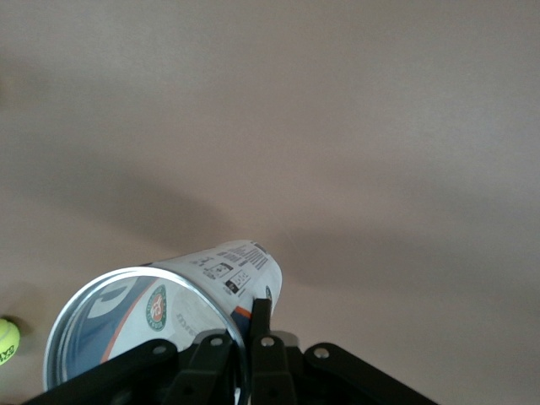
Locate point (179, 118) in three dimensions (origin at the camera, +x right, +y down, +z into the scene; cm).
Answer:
(-11.1, -10.4, 38.7)

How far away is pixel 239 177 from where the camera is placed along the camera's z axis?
0.406 m

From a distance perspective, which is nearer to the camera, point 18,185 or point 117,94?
point 117,94

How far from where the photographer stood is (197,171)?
0.405 meters

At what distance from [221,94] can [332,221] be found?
205 mm

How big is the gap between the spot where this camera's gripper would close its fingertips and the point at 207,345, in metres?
0.051

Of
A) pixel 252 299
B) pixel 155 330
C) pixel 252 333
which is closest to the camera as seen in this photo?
pixel 252 333

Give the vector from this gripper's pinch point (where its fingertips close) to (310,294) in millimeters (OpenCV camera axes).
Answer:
(63, 59, 288)

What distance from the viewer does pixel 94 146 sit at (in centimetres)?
40.0

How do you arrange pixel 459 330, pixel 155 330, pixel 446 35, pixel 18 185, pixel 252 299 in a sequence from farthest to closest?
pixel 459 330 > pixel 18 185 > pixel 446 35 > pixel 155 330 > pixel 252 299

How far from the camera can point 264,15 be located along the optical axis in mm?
351

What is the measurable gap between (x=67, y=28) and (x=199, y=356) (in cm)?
40.9

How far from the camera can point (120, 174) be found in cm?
41.0

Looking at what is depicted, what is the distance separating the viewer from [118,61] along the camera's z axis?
1.212 ft

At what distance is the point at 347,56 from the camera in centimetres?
36.0

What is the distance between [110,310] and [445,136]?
0.384 metres

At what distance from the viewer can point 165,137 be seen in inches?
15.52

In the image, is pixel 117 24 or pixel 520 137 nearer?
pixel 117 24

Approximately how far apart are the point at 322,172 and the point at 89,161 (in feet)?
0.956

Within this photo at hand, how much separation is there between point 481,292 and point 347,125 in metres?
0.297

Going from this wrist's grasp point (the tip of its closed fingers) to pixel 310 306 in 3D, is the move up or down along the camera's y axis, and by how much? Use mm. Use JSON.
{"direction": "down", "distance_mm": 79}

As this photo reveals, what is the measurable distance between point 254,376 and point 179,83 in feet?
1.166

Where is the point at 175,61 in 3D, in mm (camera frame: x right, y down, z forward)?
(-110, -164, 368)

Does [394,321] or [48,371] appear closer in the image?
[48,371]

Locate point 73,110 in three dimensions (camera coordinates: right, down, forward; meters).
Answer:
(-0.238, -0.115, 0.388)

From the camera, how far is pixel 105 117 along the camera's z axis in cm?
38.9

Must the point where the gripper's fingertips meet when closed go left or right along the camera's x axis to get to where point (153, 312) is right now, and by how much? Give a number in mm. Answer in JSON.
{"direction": "left", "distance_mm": 61}
